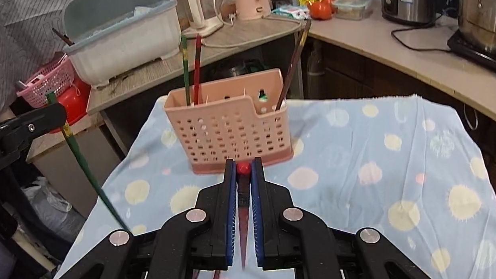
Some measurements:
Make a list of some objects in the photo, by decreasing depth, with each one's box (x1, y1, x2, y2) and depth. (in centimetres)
red tomato: [308, 0, 332, 20], 91.0 cm
pink plastic basket: [17, 55, 75, 108], 68.9 cm
pink plastic basket: [164, 69, 293, 174], 36.6 cm

